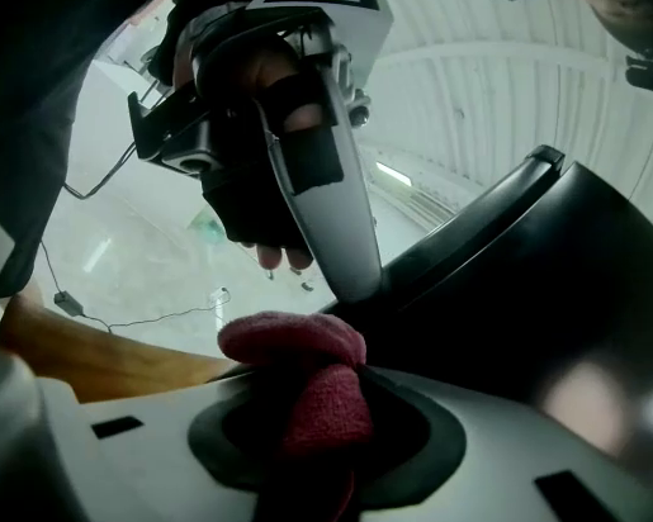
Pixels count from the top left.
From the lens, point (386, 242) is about 4.3 m away.
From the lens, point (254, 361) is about 0.1 m away.
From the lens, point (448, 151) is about 2.3 m away.
